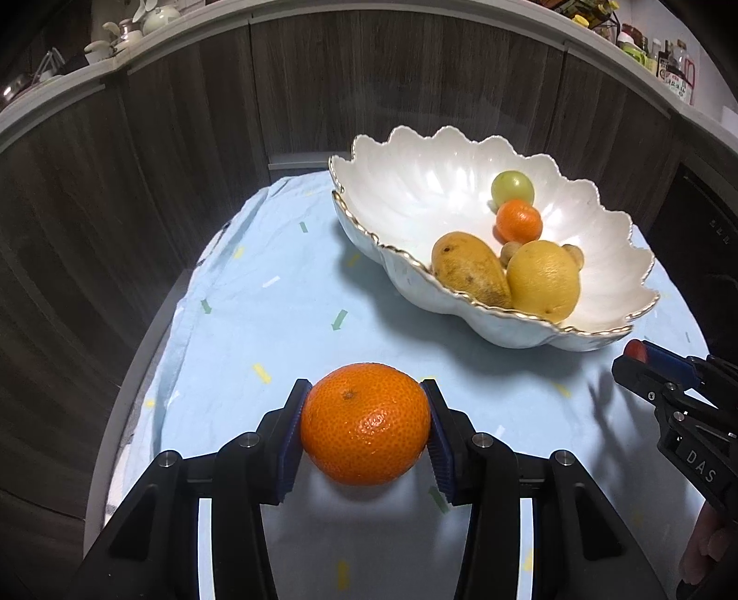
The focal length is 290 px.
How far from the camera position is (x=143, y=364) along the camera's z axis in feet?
2.036

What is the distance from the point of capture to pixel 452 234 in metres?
0.185

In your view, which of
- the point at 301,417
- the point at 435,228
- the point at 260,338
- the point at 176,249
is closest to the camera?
the point at 301,417

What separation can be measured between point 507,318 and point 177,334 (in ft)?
0.650

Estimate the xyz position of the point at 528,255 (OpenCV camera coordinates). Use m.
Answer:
(0.101, -0.029, 0.161)

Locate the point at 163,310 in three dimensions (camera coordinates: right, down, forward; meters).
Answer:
(-0.632, 0.023, 0.719)

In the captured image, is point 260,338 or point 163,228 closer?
point 260,338

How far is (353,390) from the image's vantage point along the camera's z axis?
89mm

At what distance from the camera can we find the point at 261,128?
48.6 cm

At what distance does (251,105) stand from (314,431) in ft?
1.989

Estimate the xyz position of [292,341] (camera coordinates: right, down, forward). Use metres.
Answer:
(-0.047, 0.025, 0.171)

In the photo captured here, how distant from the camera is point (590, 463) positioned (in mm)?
115

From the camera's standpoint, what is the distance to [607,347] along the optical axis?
173 millimetres

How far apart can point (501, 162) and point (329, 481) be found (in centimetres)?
35.0

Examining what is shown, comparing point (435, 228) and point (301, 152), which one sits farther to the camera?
point (301, 152)

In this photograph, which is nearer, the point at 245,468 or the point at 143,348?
the point at 245,468

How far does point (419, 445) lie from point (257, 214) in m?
0.257

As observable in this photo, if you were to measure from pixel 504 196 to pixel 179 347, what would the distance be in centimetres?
30.9

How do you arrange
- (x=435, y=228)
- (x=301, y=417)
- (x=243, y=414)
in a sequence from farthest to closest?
(x=435, y=228)
(x=243, y=414)
(x=301, y=417)

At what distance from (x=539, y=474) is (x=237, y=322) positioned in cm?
18.2

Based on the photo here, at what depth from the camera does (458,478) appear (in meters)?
0.061

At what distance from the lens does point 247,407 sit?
0.140m

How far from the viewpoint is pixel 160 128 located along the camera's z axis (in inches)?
17.69
